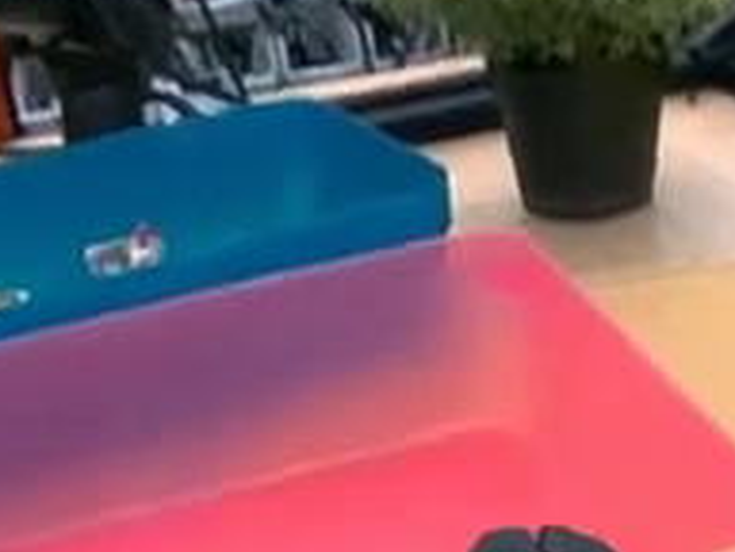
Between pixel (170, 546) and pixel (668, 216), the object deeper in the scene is pixel (668, 216).
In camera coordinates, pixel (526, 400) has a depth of 43 cm.
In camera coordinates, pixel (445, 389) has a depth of 43 cm.
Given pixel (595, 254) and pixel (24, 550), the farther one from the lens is pixel (595, 254).
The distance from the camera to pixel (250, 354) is 42 cm.
